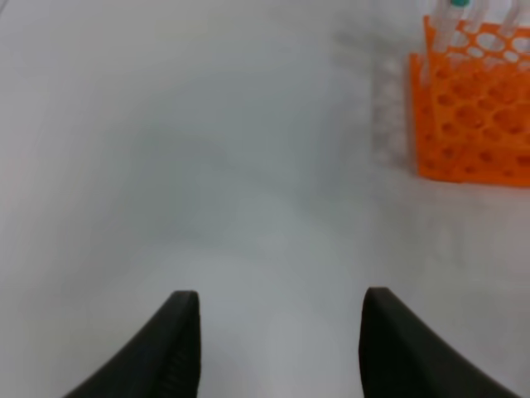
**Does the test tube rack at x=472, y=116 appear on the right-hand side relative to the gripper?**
yes

